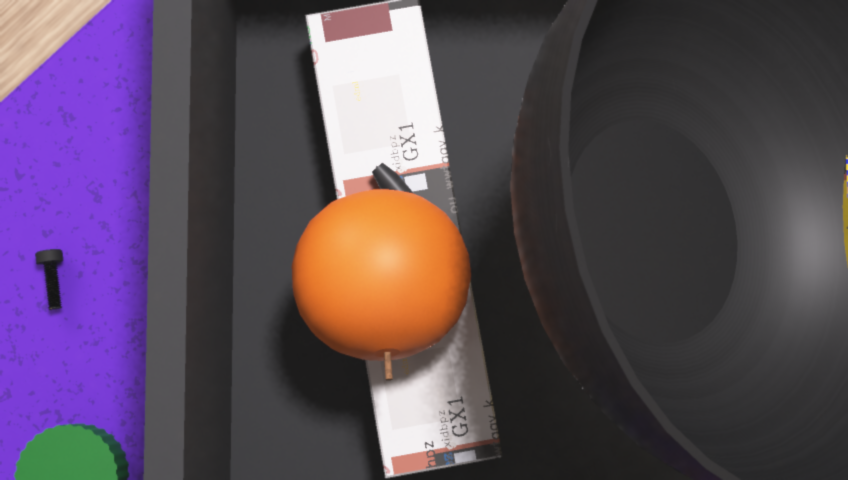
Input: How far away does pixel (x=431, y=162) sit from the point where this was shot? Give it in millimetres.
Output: 559 millimeters
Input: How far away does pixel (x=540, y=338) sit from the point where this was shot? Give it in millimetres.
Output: 591 millimeters
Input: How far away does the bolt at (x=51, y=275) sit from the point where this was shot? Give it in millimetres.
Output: 588 millimeters
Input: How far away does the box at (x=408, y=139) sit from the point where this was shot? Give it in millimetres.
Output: 560 millimeters
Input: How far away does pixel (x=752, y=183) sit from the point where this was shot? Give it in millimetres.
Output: 515 millimeters
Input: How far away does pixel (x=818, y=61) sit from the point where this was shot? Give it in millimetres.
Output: 503 millimeters
